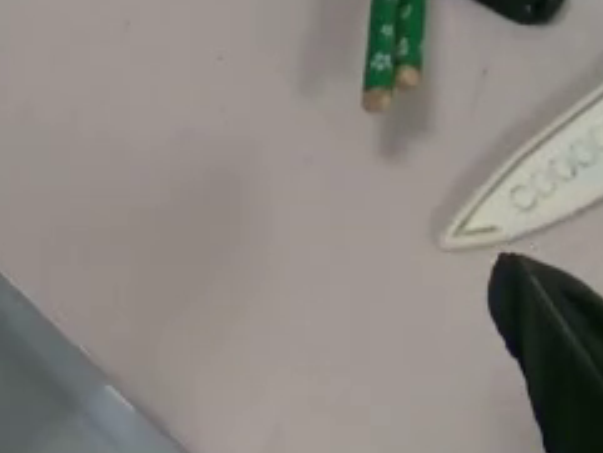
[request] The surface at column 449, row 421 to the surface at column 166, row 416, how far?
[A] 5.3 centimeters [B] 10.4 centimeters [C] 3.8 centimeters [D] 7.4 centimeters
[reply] D
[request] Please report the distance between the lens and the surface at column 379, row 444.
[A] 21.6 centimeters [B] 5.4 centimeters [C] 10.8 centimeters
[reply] A
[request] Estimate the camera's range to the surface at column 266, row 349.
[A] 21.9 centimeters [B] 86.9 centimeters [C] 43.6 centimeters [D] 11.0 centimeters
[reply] A
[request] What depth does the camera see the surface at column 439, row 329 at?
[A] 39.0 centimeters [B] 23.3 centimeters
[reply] B
